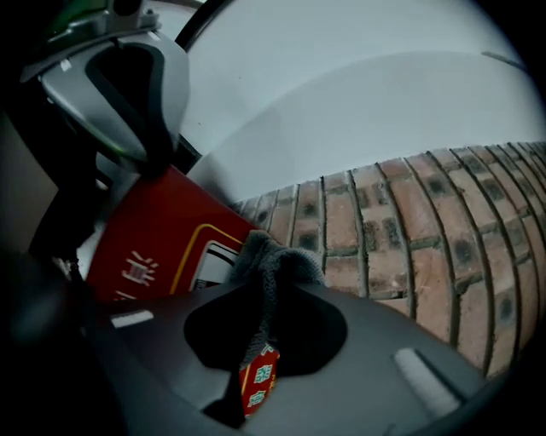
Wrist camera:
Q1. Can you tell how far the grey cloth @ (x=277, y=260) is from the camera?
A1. 10.4 centimetres

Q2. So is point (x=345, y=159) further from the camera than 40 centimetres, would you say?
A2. no

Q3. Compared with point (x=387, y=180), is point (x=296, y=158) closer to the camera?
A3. no

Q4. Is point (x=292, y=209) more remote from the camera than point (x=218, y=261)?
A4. yes

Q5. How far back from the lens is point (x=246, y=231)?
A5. 12.3 centimetres

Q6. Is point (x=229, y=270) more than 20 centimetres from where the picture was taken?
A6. no

